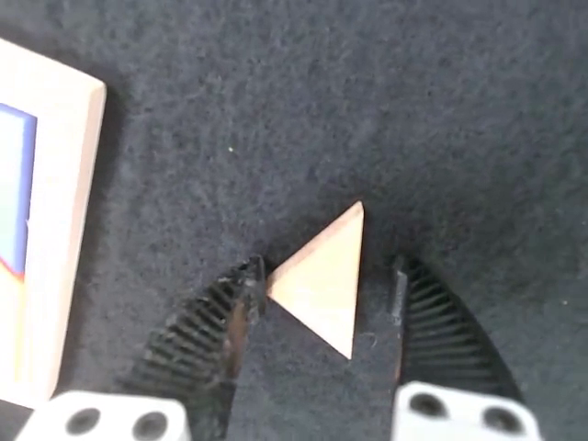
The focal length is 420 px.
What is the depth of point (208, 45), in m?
0.090
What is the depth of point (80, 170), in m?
0.098
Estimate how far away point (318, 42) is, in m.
0.089
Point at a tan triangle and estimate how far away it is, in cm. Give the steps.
Location: (313, 285)
Endpoints: (273, 273), (357, 280)
Size in the image = sqrt((357 - 273)^2 + (280 - 273)^2) = 84 px
True size: about 2.3 cm
Distance from the camera = focal length * true size / size in the image = 420 * 2.3 / 84 = 11.5 cm
